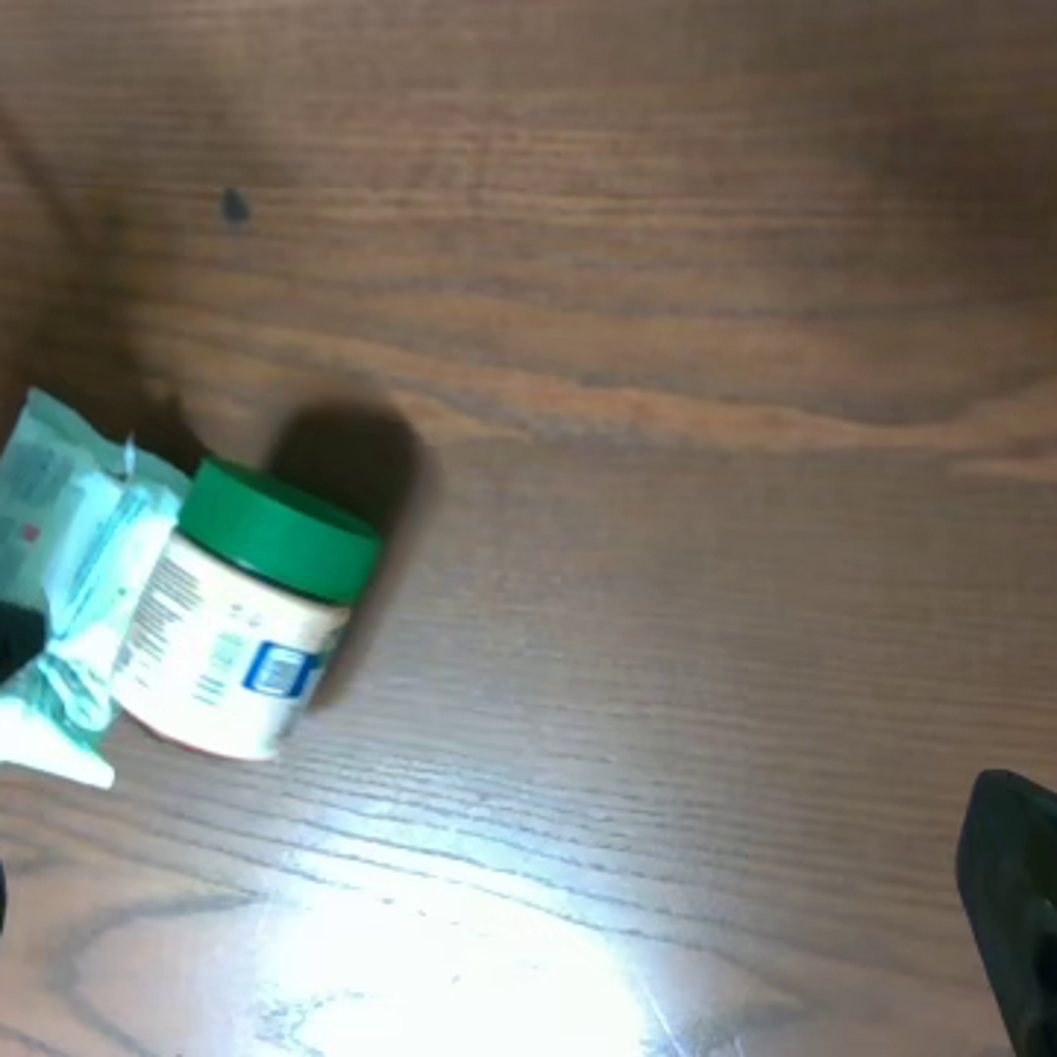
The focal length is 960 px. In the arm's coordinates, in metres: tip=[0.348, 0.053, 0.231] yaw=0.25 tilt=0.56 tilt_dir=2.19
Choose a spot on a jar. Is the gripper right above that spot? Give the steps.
Jar: pixel (268, 559)
Spot straight below the gripper: (613, 687)
Offset right in the image: about -0.101 m
Offset up in the image: about 0.041 m
Image right, in the arm's axes = (cos(yaw), sin(yaw)) = (cos(0.25), sin(0.25)) = (0.969, 0.247)
Image up, in the arm's axes = (-sin(yaw), cos(yaw)) = (-0.247, 0.969)
Move = offset right * image right + offset up * image up = -0.101 * (0.969, 0.247) + 0.041 * (-0.247, 0.969) = (-0.108, 0.015) m
Target = tip + move = (0.348, 0.053) + (-0.108, 0.015) = (0.240, 0.068) m
Distance to move = sqrt((-0.108)^2 + 0.015^2) = 0.109 m
Lined up (within 0.02 m)? 0.109 >= 0.02, so no
